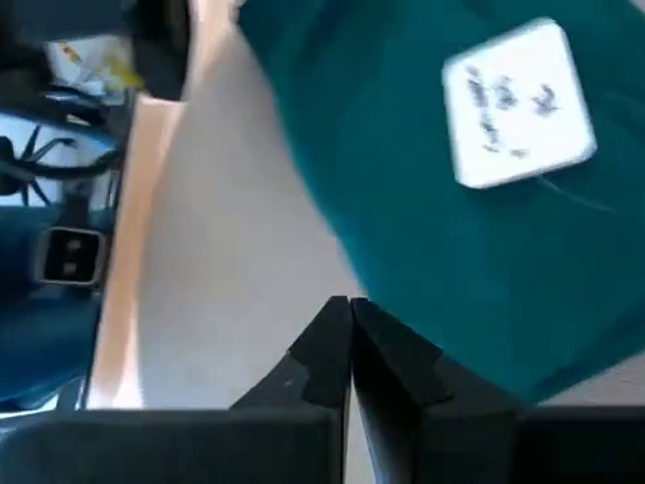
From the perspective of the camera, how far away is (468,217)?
15.3cm

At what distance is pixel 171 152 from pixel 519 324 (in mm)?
250

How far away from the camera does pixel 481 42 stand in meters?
0.158

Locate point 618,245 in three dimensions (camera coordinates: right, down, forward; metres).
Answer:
(0.083, 0.001, 0.123)

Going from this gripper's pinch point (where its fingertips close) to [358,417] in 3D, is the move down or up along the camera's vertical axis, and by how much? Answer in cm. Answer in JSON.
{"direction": "down", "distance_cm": 5.5}

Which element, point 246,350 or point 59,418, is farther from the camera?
point 246,350

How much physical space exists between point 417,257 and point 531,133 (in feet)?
0.186

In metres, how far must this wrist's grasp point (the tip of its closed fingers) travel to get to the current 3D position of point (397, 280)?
0.063

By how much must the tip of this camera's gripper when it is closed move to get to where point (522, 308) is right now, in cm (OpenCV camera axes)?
(5.6, 0.2, 2.9)

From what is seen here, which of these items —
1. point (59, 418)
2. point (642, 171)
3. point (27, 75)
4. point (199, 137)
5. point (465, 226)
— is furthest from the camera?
point (199, 137)

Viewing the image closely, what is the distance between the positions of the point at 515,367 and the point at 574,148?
0.224 feet

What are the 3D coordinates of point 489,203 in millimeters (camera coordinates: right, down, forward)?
(57, -13, 149)

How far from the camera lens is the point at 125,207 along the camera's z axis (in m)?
0.343

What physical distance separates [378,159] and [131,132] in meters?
0.249

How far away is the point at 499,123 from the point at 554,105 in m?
0.016

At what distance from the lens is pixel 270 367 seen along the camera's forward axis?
0.219 meters

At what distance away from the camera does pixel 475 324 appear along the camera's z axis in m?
0.148

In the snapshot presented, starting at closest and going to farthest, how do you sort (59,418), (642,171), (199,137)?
1. (59,418)
2. (642,171)
3. (199,137)

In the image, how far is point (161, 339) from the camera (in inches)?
11.36

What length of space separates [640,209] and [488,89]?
58 mm

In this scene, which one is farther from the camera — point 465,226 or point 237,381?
point 237,381

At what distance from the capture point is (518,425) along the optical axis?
0.038m

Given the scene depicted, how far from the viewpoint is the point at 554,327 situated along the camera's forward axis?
0.434 ft

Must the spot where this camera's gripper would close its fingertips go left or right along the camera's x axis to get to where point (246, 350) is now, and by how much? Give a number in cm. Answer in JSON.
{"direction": "left", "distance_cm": 4.8}

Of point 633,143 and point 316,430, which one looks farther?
point 633,143

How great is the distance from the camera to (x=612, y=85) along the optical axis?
5.14 inches

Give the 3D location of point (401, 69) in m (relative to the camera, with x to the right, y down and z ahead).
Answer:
(0.032, -0.071, 0.180)
